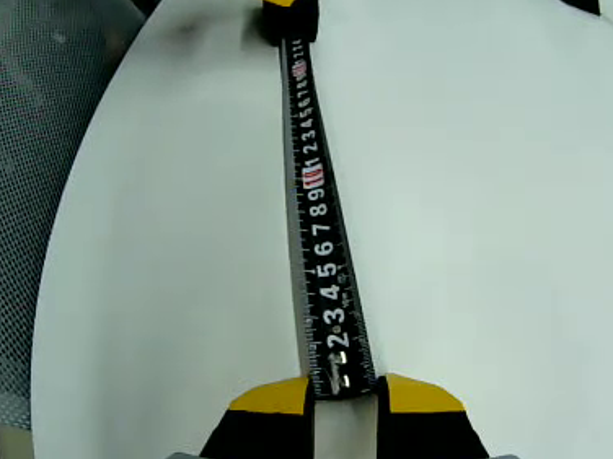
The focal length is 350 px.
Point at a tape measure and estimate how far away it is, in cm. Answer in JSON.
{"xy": [339, 365], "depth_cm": 11.3}
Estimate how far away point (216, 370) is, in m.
0.129
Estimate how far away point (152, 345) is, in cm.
13.2
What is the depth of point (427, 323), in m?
0.143
